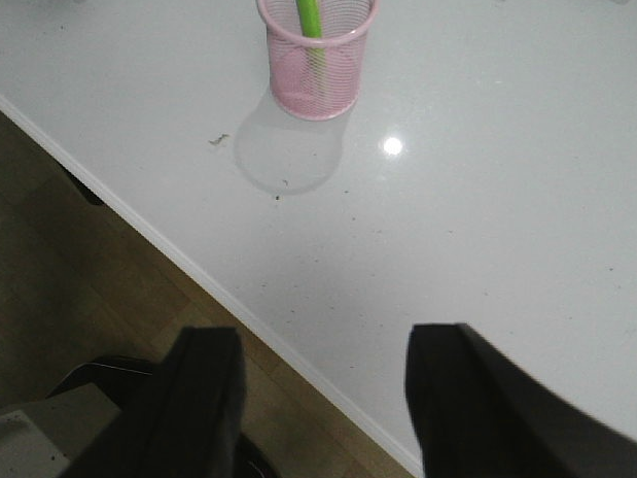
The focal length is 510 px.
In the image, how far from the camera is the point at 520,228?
41.2 centimetres

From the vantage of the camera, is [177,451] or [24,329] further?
[24,329]

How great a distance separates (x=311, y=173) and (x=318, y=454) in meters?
0.78

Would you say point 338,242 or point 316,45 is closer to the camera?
point 316,45

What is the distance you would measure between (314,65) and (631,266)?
29.1 centimetres

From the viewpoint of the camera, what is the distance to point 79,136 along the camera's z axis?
431 mm

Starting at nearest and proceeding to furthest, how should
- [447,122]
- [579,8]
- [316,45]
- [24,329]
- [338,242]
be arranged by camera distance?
[316,45], [338,242], [447,122], [579,8], [24,329]

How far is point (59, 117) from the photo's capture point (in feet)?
1.43

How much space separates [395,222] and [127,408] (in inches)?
13.46

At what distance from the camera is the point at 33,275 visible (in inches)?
45.89

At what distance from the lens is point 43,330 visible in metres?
1.12

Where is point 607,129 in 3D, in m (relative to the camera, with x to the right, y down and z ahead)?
(0.252, -0.096, 0.447)

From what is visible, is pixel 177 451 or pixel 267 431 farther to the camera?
pixel 267 431

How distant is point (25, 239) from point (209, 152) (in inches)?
38.30

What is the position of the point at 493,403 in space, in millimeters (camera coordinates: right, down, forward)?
(29, 27, 86)

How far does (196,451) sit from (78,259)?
1.23 metres

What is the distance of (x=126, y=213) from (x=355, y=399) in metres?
0.23

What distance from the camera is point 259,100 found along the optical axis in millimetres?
449

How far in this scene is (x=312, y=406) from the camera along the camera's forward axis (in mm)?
1063

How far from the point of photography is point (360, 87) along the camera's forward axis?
45.6 centimetres

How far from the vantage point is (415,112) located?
1.471 ft

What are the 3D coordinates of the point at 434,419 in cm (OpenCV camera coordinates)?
(2.0, 3.1, 8.9)

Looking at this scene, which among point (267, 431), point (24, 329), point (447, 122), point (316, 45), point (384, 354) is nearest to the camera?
point (316, 45)
